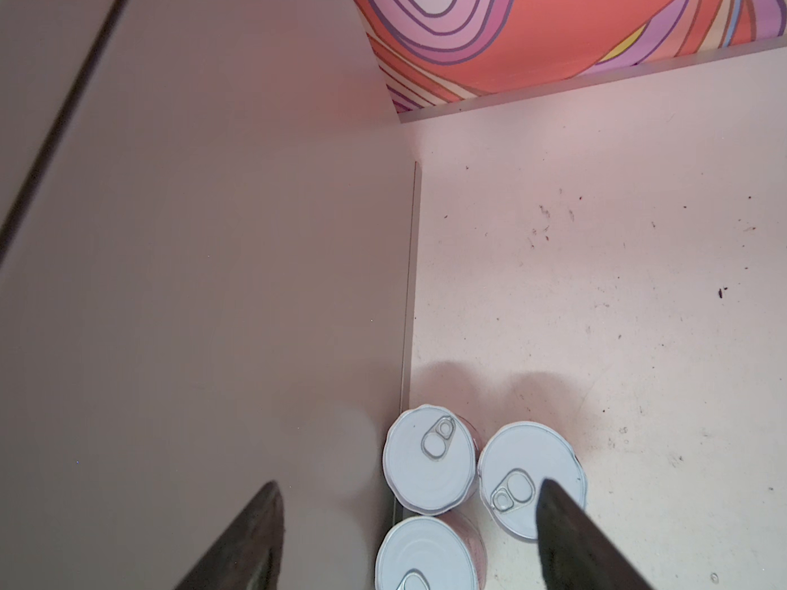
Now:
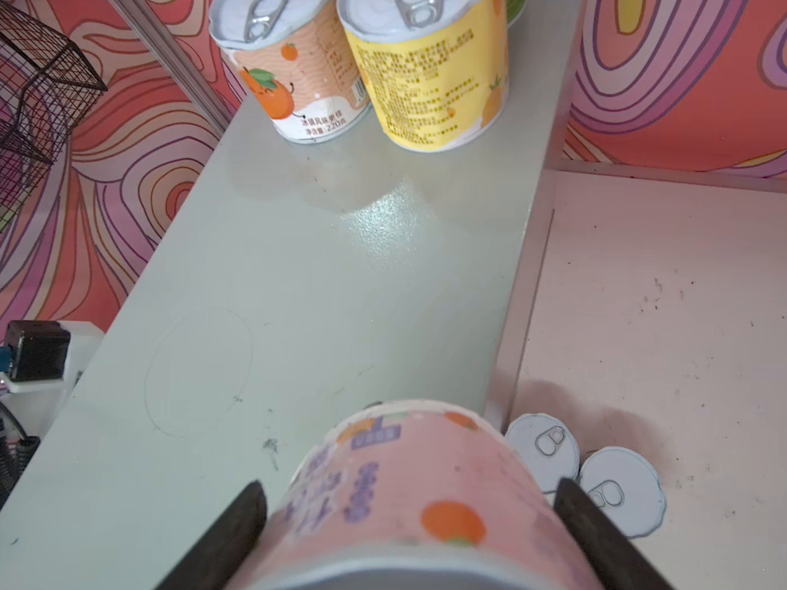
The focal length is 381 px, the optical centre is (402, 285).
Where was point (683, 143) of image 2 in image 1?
[539, 49]
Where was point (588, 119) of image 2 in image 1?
[430, 51]
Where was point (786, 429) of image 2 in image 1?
[717, 337]
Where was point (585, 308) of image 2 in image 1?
[471, 262]
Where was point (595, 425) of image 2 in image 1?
[504, 400]
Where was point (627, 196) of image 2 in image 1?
[496, 125]
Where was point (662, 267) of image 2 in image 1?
[546, 191]
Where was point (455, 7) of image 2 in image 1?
out of view
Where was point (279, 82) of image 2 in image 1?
out of view
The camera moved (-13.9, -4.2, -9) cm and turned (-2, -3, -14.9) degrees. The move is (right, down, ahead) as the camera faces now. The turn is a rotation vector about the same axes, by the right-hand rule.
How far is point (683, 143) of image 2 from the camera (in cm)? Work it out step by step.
Match in image 1: (539, 49)
Lens distortion: small, but non-square pixels can throw off triangulation
Depth by eye ≈ 52.9 cm
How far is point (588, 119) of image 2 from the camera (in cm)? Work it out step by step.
Match in image 1: (430, 51)
Lens distortion: small, but non-square pixels can throw off triangulation
Depth by eye ≈ 54.9 cm
